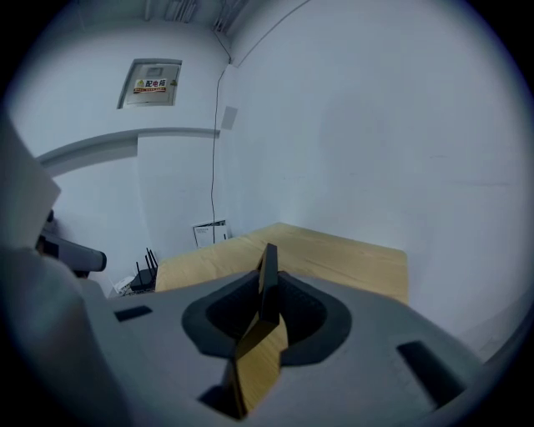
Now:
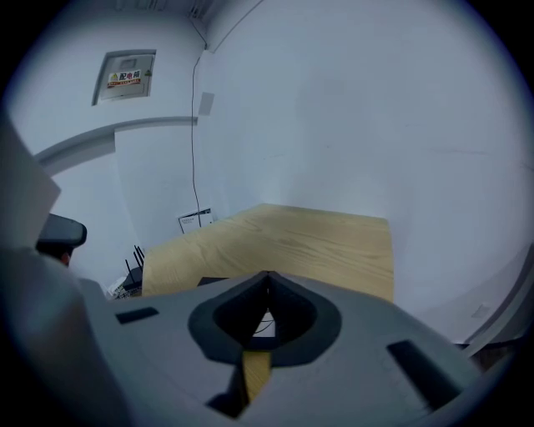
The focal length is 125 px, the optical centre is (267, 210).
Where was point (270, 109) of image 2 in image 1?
[293, 130]
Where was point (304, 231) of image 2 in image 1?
[321, 261]
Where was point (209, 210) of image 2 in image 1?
[224, 222]
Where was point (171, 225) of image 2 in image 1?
[185, 234]
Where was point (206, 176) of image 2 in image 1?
[224, 188]
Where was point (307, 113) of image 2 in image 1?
[331, 137]
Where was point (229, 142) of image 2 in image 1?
[250, 158]
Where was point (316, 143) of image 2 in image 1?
[339, 169]
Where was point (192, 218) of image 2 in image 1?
[206, 228]
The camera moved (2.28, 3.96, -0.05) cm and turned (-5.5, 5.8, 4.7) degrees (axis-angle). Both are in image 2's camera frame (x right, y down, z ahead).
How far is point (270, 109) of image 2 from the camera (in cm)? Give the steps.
Match in image 1: (293, 130)
Lens distortion: too large to triangulate
Depth by eye ~ 49.1 cm
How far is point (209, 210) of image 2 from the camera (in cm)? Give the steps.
Match in image 1: (224, 222)
Lens distortion: small
Without the rotation = (224, 222) rotated by (5.5, -5.8, -4.7) degrees = (210, 214)
Disparity in y = 214 - 210 = 4 px, too small to triangulate
Depth by eye ~ 105.9 cm
